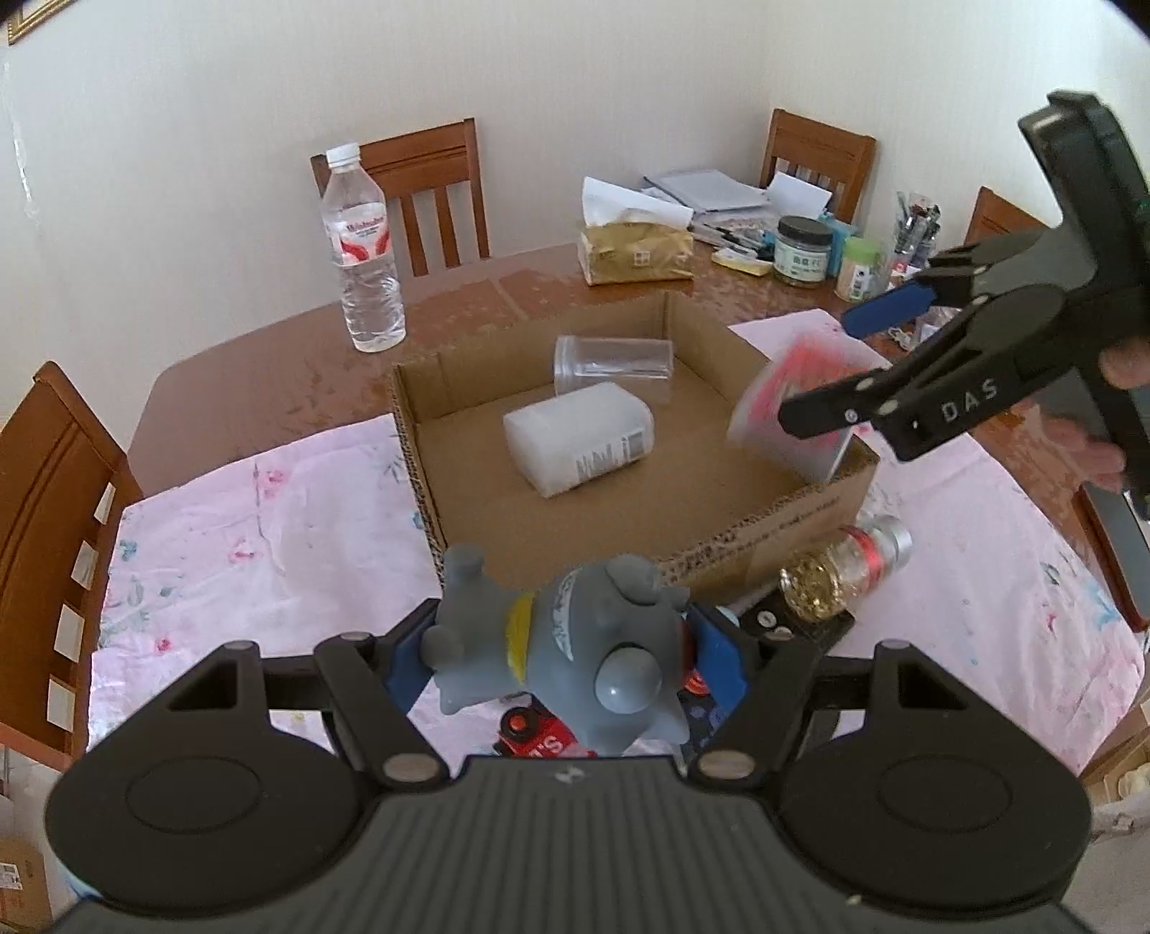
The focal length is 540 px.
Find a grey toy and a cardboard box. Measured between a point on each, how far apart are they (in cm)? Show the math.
Grey toy: at (596, 644), depth ≈ 11.8 cm
Cardboard box: at (709, 510), depth ≈ 33.8 cm
Gap in the image plane ≈ 8.6 cm
Depth gap = 33.8 - 11.8 = 22.0 cm
Distance = sqrt(gap in the image plane^2 + depth gap^2) = sqrt(8.6^2 + 22.0^2) = 23.6 cm
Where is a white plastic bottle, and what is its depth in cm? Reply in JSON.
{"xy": [353, 205], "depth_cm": 42.7}
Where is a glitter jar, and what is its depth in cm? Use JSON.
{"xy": [832, 575], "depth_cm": 25.5}
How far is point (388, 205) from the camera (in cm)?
108.3
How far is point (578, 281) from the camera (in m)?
0.620
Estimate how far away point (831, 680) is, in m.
0.086
